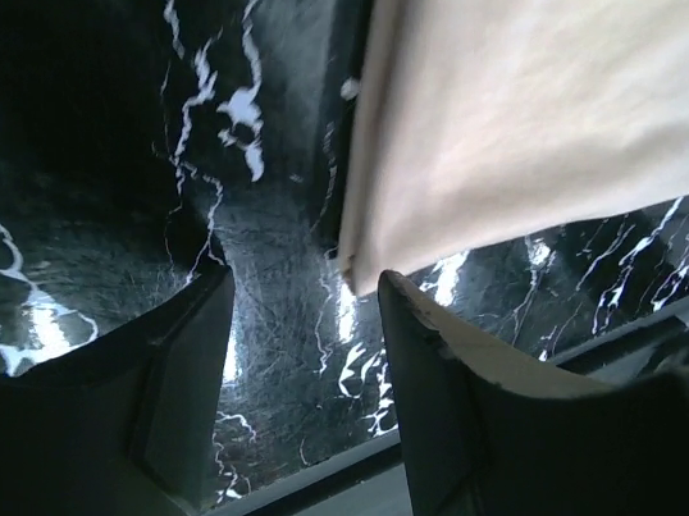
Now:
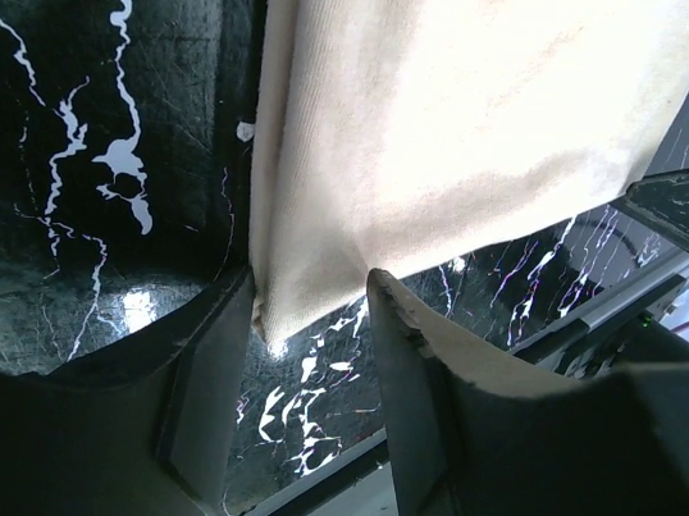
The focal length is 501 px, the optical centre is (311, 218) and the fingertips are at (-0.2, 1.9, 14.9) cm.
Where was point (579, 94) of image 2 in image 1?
out of view
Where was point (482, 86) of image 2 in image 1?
[585, 54]
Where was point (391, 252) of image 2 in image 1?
[481, 215]
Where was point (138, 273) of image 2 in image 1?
[247, 216]
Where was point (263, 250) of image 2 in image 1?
[358, 203]
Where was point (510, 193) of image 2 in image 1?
[607, 166]
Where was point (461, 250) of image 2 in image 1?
[552, 223]
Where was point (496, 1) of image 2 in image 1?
out of view
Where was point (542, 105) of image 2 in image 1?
[649, 78]
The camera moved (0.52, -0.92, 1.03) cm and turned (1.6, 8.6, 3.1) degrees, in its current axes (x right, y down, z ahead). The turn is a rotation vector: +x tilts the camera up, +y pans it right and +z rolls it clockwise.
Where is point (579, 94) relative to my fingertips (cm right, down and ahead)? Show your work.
Same point in image 1: out of view, so can't triangulate
Depth by eye ≈ 18.7 cm
Right of the camera = (x − centre x) × depth / focal length = (579 − 311) × 18.7 / 501 = 10.0 cm
Down from the camera = (y − centre y) × depth / focal length = (94 − 218) × 18.7 / 501 = -4.6 cm
Offset = (right, down, depth) − fingertips = (10.0, -4.6, 18.7) − (-0.2, 1.9, 14.9) = (10.2, -6.5, 3.8) cm
Is that point where the fingertips would close? no
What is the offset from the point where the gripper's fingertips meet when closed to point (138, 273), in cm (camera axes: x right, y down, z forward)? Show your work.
Same point in image 1: (247, 216)
Lens distortion: small
With the camera's turn undone = (247, 216) rotated by (-1.6, -8.6, -3.1) degrees = (169, 236)
Disparity in y = 236 − 273 = -37 px
Pixels from centre = 236 − 218 = 18 px
Depth = (focal length × move down − pixels from centre × move ahead) / disparity = (501 × (-0.92) − 18 × 1.03) / (-37) = (-460.92 − 18.54) / (-37) = -479.46 / (-37) = 13.0 cm
Right of the camera = (x − centre x) × depth / focal length = (138 − 311) × 13.0 / 501 = -4.5 cm
Down from the camera = (y − centre y) × depth / focal length = (273 − 218) × 13.0 / 501 = 1.4 cm
Offset = (right, down, depth) − fingertips = (-4.5, 1.4, 13.0) − (-0.2, 1.9, 14.9) = (-4.3, -0.5, -1.9) cm
Is that point where the fingertips would close? maybe
